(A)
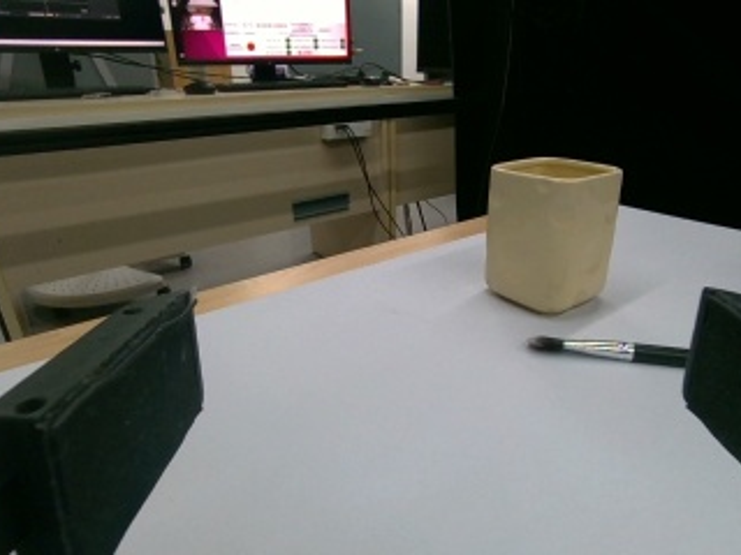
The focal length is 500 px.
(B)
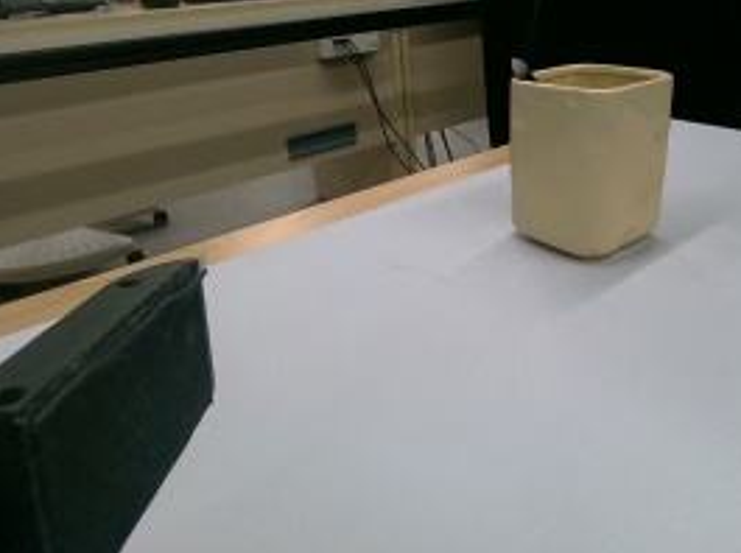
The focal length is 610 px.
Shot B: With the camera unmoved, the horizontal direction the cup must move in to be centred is left.
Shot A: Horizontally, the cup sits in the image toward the right.
